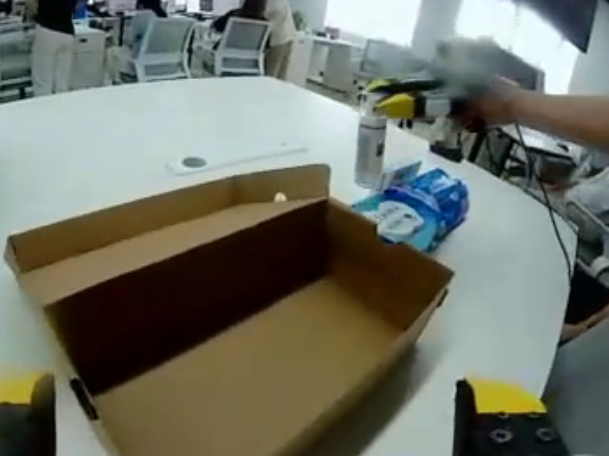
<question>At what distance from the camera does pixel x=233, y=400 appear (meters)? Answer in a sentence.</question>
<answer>From the lens, pixel x=233, y=400 is about 0.258 m away.</answer>
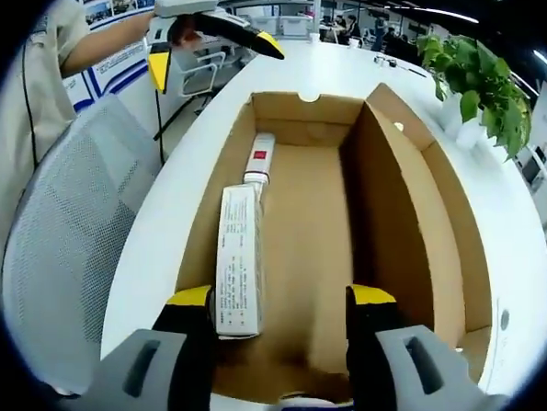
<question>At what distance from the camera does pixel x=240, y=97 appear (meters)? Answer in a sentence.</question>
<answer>From the lens, pixel x=240, y=97 is about 0.400 m away.</answer>
